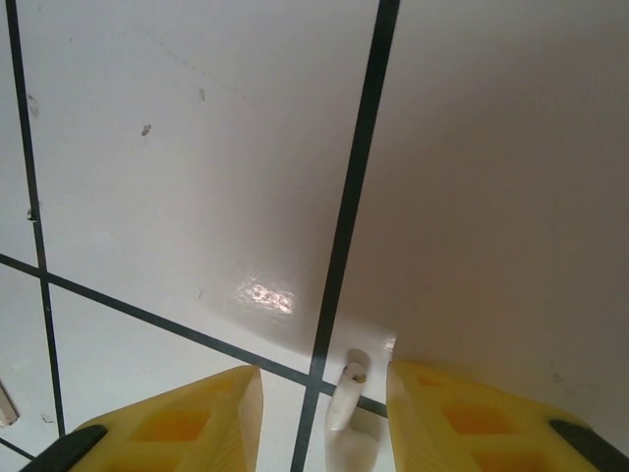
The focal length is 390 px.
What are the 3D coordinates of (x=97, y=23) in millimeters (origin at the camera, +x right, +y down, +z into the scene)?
(-53, -53, 93)

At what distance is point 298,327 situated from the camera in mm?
100

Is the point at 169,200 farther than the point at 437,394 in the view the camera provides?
Yes

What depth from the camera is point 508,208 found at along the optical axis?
0.075 metres

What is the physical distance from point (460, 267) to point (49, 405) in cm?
16.8

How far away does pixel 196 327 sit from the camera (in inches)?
4.46

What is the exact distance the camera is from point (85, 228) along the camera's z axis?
0.117 m

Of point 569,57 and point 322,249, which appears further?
point 322,249

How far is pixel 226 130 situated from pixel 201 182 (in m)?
0.015

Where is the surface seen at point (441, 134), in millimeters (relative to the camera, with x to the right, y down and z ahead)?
(25, -20, 75)

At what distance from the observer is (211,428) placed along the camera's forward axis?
0.063m

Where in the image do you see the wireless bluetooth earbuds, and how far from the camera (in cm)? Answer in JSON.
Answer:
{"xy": [346, 395], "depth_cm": 9.9}

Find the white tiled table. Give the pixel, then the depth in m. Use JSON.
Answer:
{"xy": [177, 147], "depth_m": 0.096}

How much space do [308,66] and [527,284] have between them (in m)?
0.063

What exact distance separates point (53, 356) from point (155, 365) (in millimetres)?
50

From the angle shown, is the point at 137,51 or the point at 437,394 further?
the point at 137,51

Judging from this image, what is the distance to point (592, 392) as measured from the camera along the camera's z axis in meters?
0.080

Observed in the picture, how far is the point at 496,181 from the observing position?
0.074 meters

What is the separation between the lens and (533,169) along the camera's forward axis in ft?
0.233
